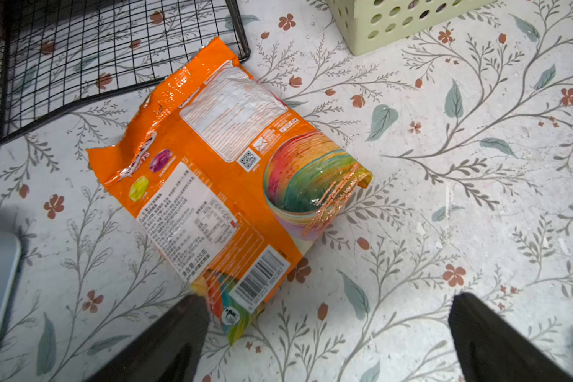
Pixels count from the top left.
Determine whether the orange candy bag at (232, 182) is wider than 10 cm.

yes

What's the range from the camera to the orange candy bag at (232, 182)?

about 16.7 cm

